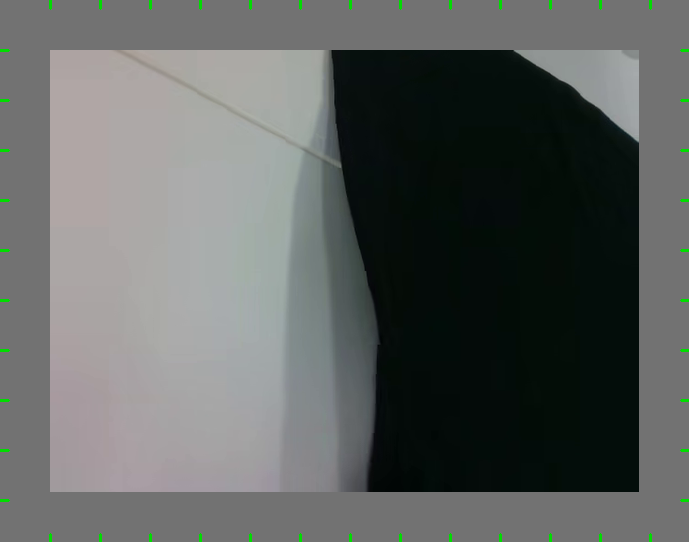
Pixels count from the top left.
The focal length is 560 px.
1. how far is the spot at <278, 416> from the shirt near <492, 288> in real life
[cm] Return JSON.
{"answer_cm": 17.0}
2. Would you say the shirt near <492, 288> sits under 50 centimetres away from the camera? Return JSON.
{"answer": true}
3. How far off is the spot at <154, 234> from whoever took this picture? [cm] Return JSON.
{"answer_cm": 22.7}
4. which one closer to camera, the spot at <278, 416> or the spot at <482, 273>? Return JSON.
{"answer": "spot at <278, 416>"}
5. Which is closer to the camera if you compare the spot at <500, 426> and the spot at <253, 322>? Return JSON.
{"answer": "spot at <253, 322>"}
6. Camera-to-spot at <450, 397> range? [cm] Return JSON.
{"answer_cm": 26.7}
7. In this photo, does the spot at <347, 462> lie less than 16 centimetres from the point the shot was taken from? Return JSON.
{"answer": false}
